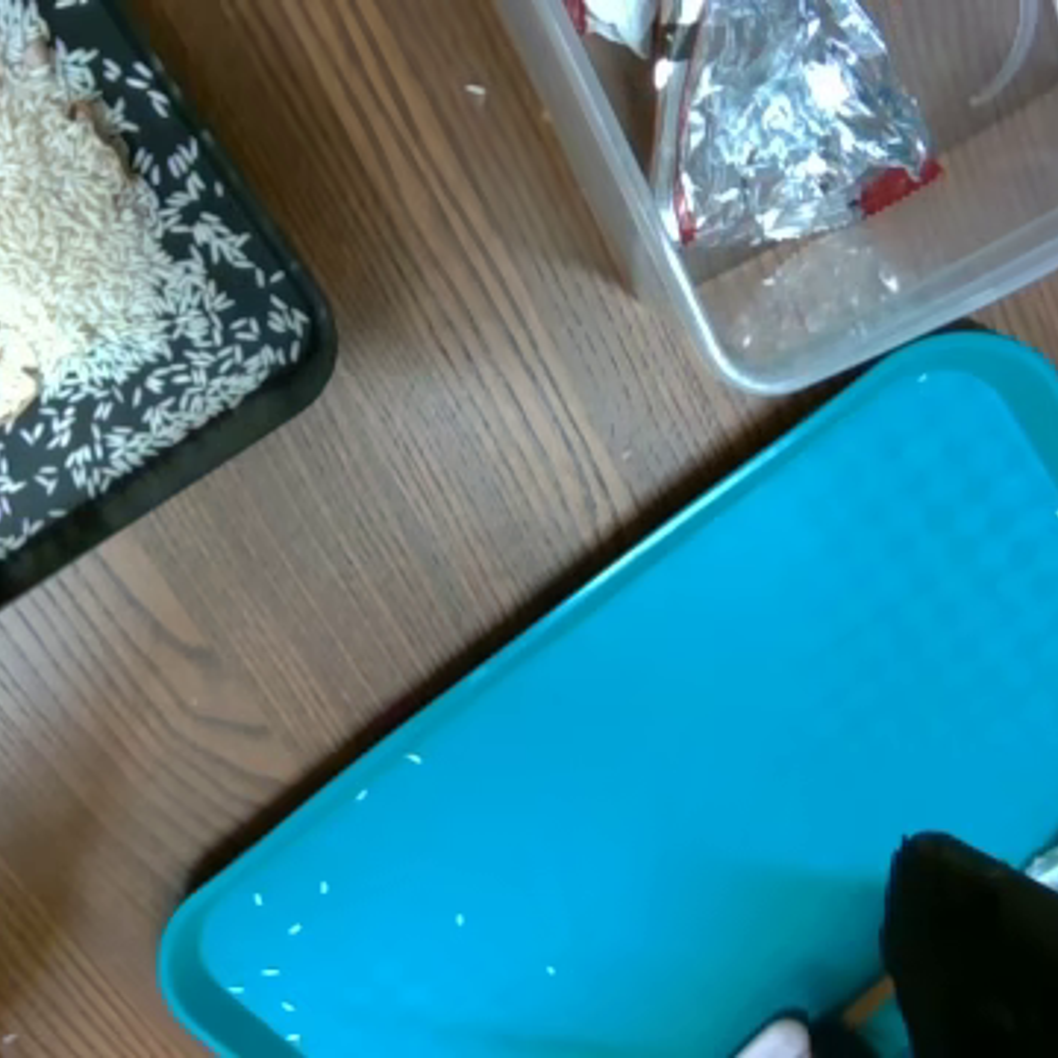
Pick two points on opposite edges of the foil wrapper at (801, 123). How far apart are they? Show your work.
True span: about 8.3 cm
Opposite edges: (659, 123), (924, 123)
Span in the image = 924 - 659 = 265 px
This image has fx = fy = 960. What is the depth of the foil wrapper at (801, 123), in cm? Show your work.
Distance = focal length * true span / span in the image = 960 * 8.3 / 265 = 30.1 cm
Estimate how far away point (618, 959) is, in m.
0.41
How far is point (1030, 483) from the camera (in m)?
0.36
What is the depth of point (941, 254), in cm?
32.9
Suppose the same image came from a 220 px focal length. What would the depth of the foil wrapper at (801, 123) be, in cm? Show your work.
Distance = focal length * true span / span in the image = 220 * 8.3 / 265 = 6.9 cm
